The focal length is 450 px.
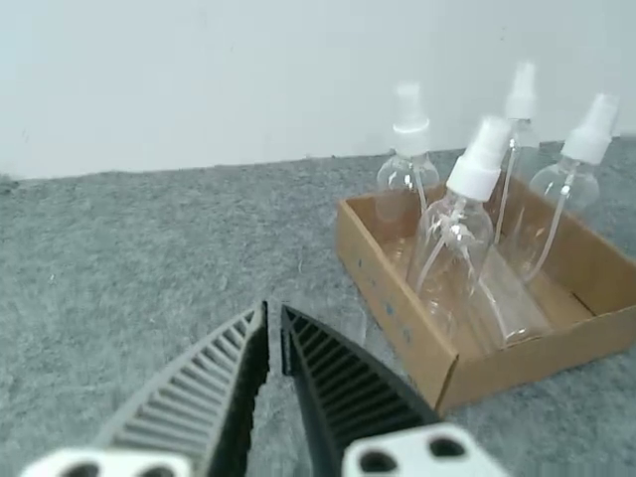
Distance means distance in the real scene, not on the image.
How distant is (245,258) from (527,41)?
369 millimetres

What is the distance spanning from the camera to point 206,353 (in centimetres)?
10.7

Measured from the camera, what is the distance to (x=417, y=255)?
289 millimetres

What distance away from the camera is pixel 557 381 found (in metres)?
0.25

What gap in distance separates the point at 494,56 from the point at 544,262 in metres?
0.25

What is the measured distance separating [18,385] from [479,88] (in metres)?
0.49

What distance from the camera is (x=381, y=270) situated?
0.954 feet

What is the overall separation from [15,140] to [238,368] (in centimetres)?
46.5

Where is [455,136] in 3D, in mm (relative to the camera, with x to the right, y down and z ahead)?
(163, -123, 526)

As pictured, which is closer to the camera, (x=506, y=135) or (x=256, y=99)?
(x=506, y=135)

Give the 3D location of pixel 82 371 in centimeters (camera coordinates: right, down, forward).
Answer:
(-14.7, 8.1, 28.4)

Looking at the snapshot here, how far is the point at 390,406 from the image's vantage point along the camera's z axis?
0.09 m

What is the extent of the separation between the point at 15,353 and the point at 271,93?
31.8 centimetres

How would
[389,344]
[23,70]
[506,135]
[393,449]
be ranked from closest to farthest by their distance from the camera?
[393,449] → [506,135] → [389,344] → [23,70]

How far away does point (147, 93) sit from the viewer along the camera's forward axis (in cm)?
44.2

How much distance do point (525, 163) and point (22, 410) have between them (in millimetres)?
366

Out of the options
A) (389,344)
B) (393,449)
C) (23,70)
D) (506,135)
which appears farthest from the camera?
(23,70)

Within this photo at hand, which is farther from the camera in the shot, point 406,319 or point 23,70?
point 23,70

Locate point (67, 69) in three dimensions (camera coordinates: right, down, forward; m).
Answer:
(-0.230, -0.160, 0.416)

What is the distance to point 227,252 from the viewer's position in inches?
14.89

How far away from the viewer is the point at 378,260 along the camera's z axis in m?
0.29

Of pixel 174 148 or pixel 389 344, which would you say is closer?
pixel 389 344

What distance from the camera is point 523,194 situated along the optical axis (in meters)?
0.35
